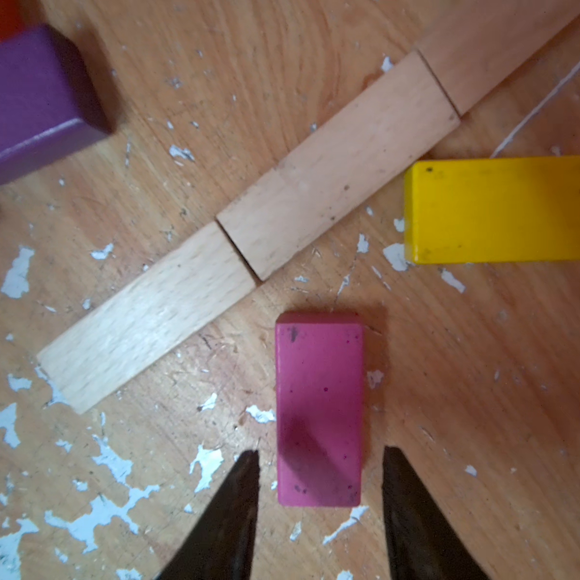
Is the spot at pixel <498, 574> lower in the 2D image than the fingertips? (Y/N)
Y.
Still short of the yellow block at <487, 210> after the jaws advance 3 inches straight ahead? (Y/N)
N.
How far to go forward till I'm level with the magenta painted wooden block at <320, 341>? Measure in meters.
Around 0.019 meters.
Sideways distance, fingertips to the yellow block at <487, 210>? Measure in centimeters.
Right: 5.1 centimeters.
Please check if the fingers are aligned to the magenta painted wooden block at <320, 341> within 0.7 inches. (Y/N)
N.
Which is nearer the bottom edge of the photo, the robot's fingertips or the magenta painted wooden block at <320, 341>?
The robot's fingertips.
